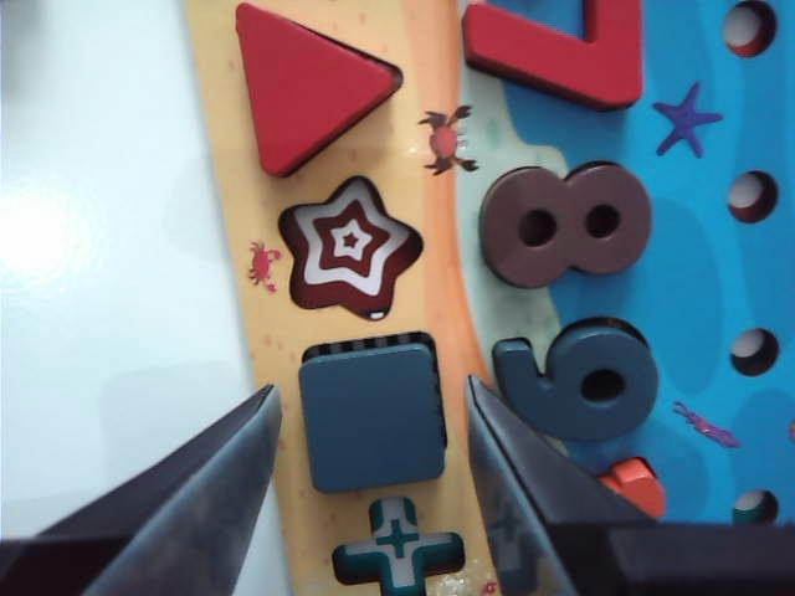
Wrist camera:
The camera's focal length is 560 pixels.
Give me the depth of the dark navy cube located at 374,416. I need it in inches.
5.4
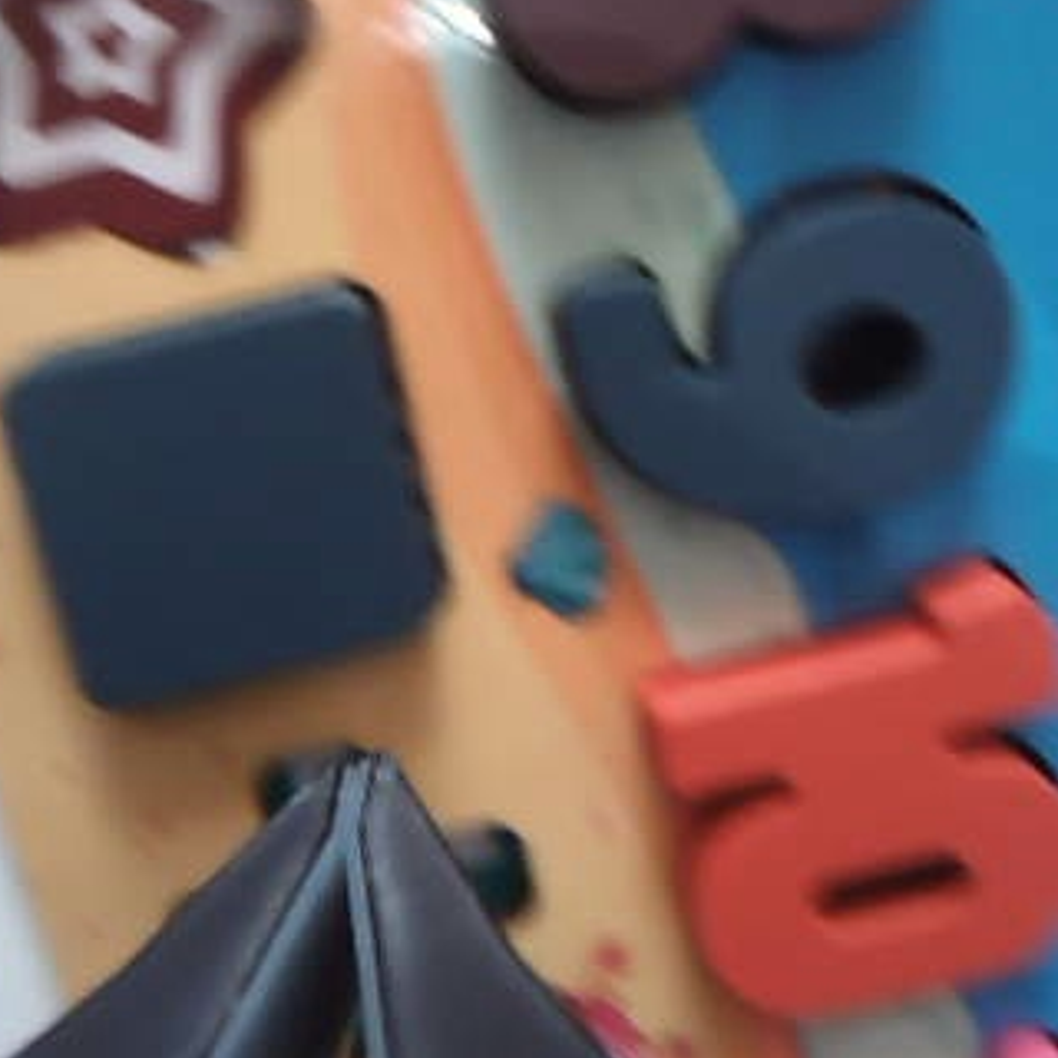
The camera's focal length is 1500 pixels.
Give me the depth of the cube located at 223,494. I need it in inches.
5.1
